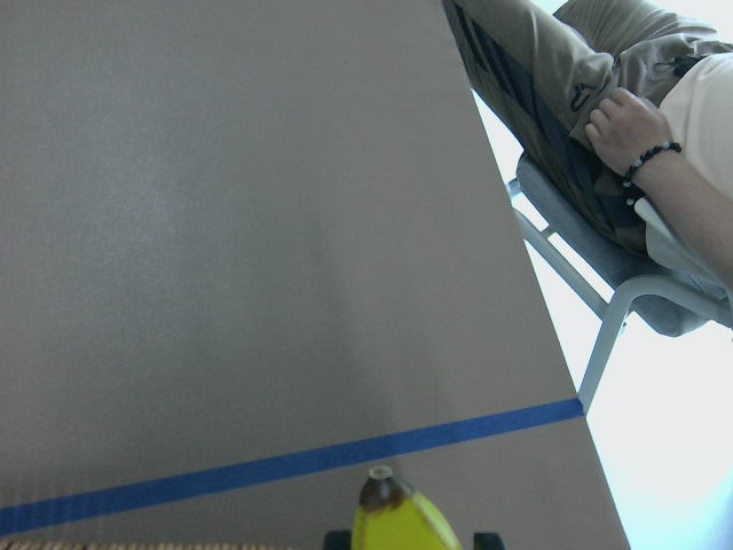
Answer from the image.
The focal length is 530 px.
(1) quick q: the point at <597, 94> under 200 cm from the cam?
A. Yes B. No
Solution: A
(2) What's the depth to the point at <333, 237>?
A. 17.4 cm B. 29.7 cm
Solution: B
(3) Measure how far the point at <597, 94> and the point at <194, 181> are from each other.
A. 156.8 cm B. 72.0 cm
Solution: B
